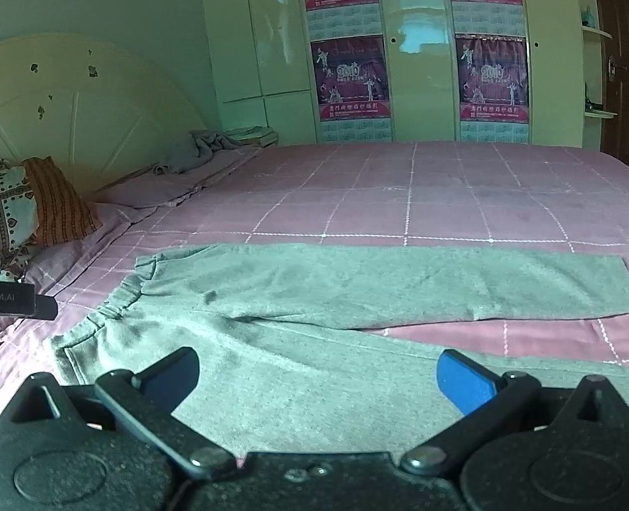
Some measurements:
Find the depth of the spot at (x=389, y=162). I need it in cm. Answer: Looks like 106.9 centimetres.
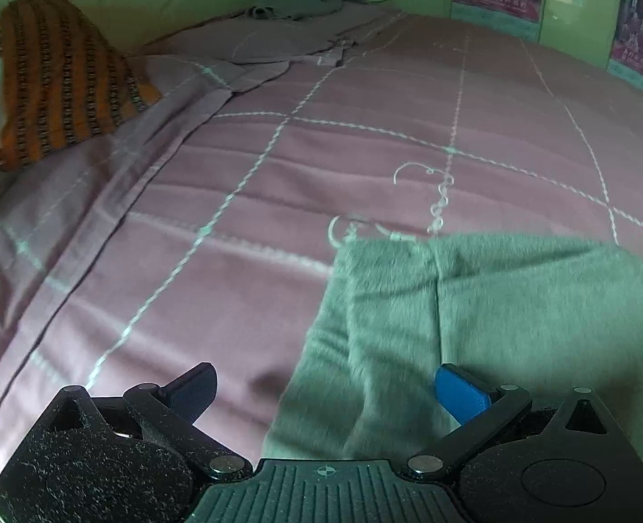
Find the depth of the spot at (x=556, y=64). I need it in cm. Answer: Looks like 49.7 centimetres.
